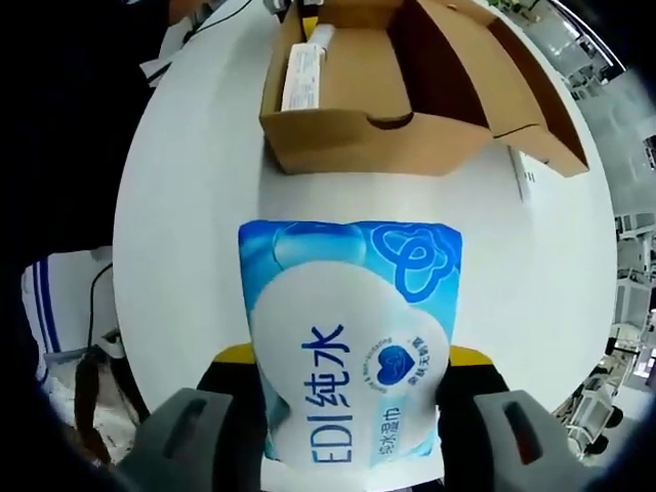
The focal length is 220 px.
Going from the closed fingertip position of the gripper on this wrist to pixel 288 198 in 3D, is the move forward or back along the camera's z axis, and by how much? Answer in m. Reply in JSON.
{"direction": "forward", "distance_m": 0.066}

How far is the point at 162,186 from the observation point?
0.621 feet

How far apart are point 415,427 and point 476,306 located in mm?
168

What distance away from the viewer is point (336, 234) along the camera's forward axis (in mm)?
70

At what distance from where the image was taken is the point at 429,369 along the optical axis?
7.0 centimetres

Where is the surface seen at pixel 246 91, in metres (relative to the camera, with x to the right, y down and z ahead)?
(-0.122, -0.201, 0.200)

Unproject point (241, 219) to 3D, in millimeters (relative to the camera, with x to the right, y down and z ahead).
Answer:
(-97, -29, 191)

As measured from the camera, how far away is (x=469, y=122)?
12.7cm

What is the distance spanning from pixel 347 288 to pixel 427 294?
0.028 meters

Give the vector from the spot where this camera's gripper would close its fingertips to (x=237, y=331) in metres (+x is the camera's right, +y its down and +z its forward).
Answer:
(-0.115, 0.025, 0.057)

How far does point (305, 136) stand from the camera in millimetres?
129

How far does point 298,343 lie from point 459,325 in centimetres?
19.3

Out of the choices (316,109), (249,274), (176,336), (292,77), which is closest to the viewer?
(249,274)

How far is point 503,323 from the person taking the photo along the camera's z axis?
19.5 cm

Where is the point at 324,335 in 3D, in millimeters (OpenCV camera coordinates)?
(-6, 28, 66)

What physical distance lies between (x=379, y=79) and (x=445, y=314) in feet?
0.890

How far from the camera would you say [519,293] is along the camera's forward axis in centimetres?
19.8

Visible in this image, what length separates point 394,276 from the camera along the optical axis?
69 millimetres

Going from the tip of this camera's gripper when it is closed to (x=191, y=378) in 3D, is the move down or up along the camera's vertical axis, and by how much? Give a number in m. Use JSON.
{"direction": "down", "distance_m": 0.099}

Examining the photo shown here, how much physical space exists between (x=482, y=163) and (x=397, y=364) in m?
0.247

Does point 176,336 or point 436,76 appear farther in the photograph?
point 176,336

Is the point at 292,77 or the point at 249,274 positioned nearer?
the point at 249,274

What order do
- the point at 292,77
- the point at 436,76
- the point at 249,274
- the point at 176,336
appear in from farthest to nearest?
the point at 176,336
the point at 436,76
the point at 292,77
the point at 249,274

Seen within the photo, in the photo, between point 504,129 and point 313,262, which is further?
point 504,129

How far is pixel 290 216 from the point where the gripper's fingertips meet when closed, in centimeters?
12.3

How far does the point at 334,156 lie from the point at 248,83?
190mm

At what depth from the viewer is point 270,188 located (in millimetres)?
194
